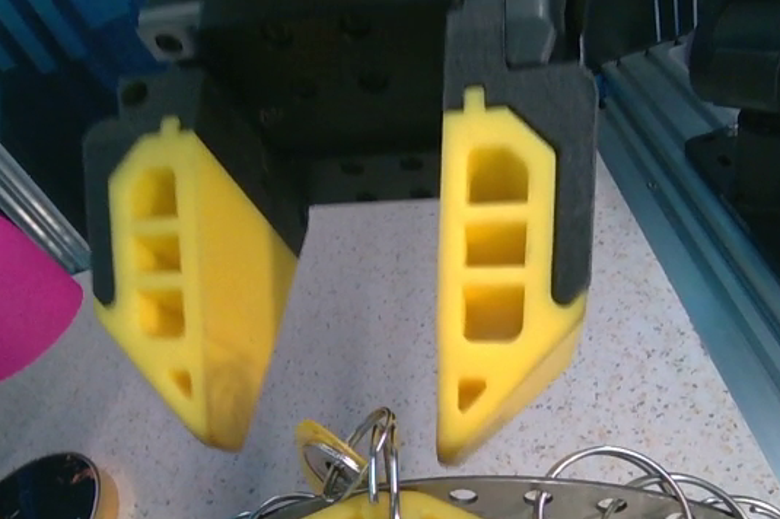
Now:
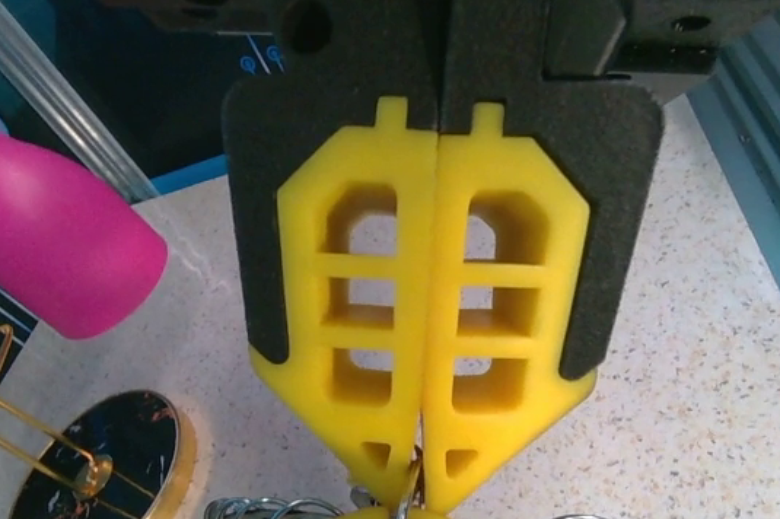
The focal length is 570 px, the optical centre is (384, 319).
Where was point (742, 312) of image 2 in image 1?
[655, 336]
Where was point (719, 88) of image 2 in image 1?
[626, 143]
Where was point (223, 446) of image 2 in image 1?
[146, 506]
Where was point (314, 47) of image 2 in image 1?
moved
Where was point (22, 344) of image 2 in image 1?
out of view
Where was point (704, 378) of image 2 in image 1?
[622, 400]
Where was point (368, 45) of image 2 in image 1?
moved
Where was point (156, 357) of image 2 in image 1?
[85, 421]
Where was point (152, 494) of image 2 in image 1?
out of view
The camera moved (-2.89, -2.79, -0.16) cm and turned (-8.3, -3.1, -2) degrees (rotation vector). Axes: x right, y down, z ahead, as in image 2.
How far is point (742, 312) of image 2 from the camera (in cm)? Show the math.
Same point in image 1: (655, 336)
Lens distortion: small
Without the rotation = (655, 336) rotated by (8.3, 3.1, 2) degrees = (696, 263)
Parallax in y = 263 − 312 = -49 px
Pixels from centre = 263 − 319 = -56 px
Depth = (focal length × move down − pixels from centre × move ahead) ÷ parallax = (570 × (-2.79) − (-56) × (-0.16)) ÷ (-49) = (-1590.3 − 8.96) ÷ (-49) = -1599.26 ÷ (-49) = 32.6 cm
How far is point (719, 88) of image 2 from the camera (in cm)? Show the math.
Same point in image 1: (626, 143)
Lens distortion: small
Without the rotation = (626, 143) rotated by (8.3, 3.1, 2) degrees = (687, 52)
Parallax in y = 52 − 88 = -36 px
Pixels from centre = 52 − 319 = -267 px
Depth = (focal length × move down − pixels from centre × move ahead) ÷ parallax = (570 × (-2.79) − (-267) × (-0.16)) ÷ (-36) = (-1590.3 − 42.72) ÷ (-36) = -1633.02 ÷ (-36) = 45.4 cm
